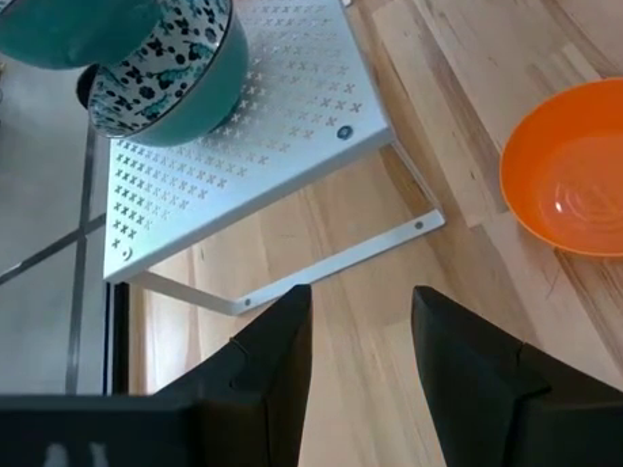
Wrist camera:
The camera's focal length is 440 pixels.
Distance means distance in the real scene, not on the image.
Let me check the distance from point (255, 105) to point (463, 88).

Roughly 198 mm

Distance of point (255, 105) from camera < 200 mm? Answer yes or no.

No

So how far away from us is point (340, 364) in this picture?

Roughly 343 mm

